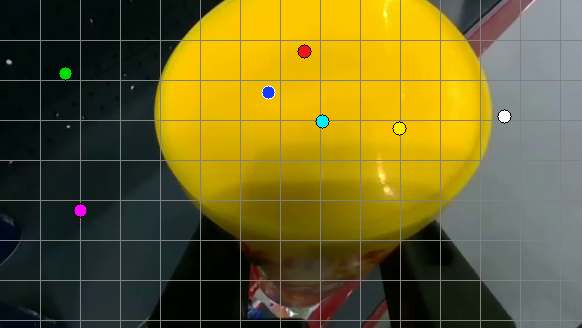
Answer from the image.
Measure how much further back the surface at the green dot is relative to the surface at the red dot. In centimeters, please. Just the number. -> 33.4
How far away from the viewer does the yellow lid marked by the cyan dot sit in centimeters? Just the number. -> 6.2
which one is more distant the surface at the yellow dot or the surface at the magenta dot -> surface at the magenta dot
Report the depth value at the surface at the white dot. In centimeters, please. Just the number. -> 145.5
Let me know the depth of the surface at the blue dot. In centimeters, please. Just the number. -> 6.4
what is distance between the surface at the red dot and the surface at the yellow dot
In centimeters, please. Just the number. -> 2.5
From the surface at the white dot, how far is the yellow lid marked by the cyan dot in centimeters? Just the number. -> 168.7
